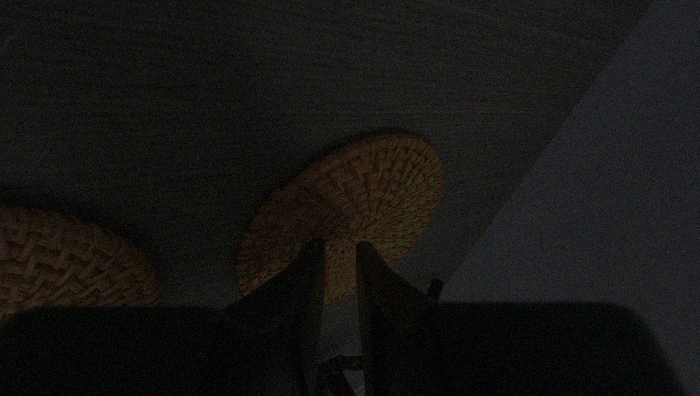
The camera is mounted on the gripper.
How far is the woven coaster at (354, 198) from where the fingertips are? 2.3 cm
